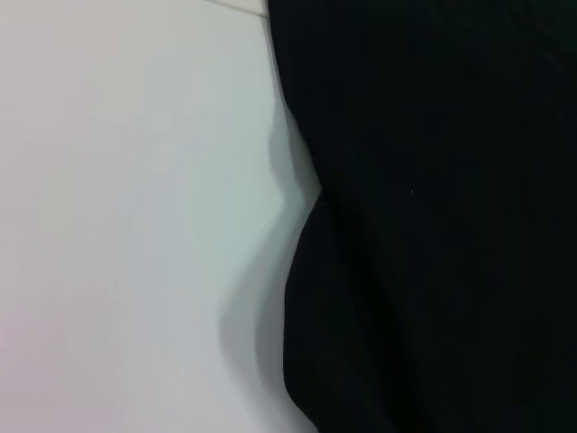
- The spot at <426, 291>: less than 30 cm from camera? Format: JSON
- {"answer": true}
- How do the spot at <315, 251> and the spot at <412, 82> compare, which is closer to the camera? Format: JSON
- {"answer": "spot at <315, 251>"}
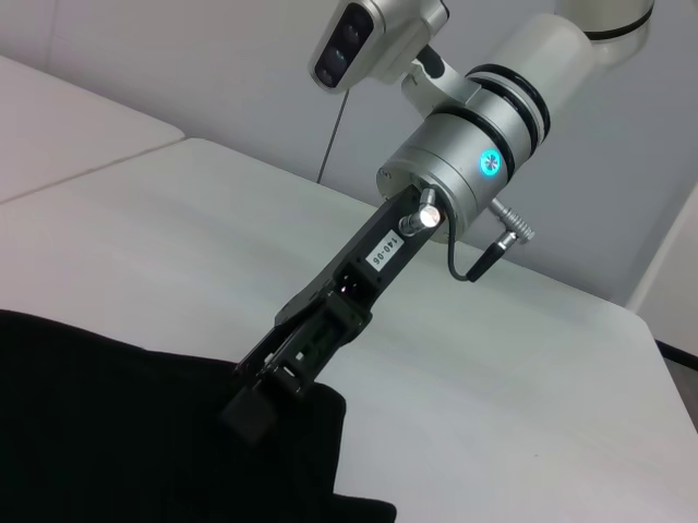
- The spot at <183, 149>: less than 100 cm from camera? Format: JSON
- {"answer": true}
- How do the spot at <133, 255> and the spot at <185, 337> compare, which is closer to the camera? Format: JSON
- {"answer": "spot at <185, 337>"}
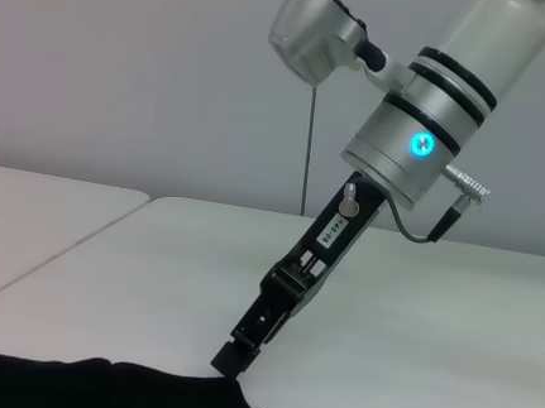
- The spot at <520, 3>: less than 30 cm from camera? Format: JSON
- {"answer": false}
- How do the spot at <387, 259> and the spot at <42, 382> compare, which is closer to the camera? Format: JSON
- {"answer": "spot at <42, 382>"}
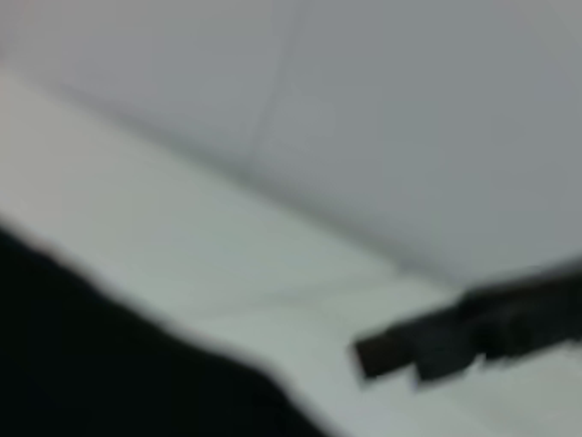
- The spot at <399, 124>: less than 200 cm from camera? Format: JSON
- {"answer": true}
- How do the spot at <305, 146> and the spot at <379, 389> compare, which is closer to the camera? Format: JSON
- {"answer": "spot at <379, 389>"}
